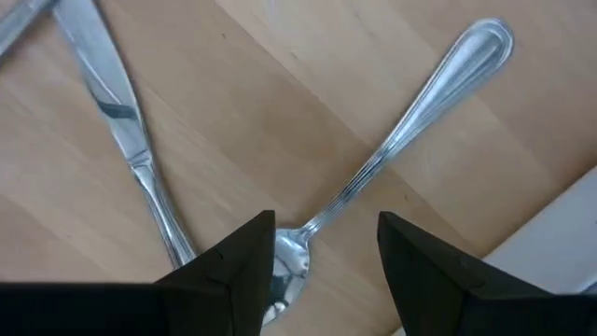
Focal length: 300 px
how much do we shift the wrist sideways to center the fingers on the slim shiny handle @ 181,252
Left by 70 millimetres

My hand camera: how far up or down to the spoon @ 479,51 from my aim?
Up by 58 millimetres

how far left or right do the fingers have to go to be in line with the spoon @ 479,51
Right by 63 millimetres

Forward distance along the gripper's axis, fingertips to the spoon @ 479,51?
About 35 millimetres

Is the fingertip distance to the knife @ 77,15 shorter than 70 millimetres? True or false?
False

